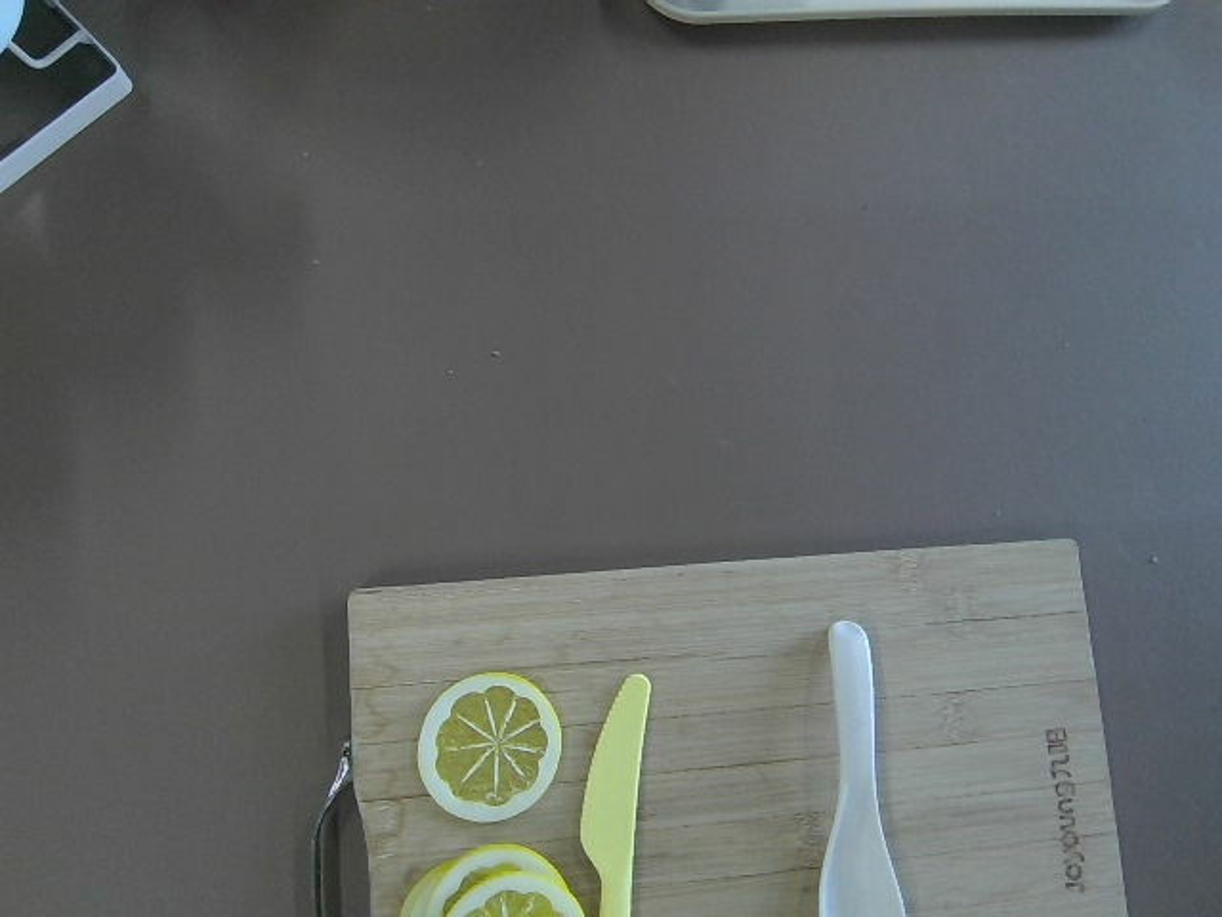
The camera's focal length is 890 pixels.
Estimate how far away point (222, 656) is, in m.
0.371
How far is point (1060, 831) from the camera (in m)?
0.388
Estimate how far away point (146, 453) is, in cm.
38.1
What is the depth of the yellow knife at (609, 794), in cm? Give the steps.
True size ~ 2.0 cm
Edges: (587, 792), (636, 797)
Size in pixels = sqrt((636 - 587)**2 + (797 - 792)**2) = 49 px
Depth = focal length * true size / size in pixels = 890 * 2.0 / 49 = 36.3 cm
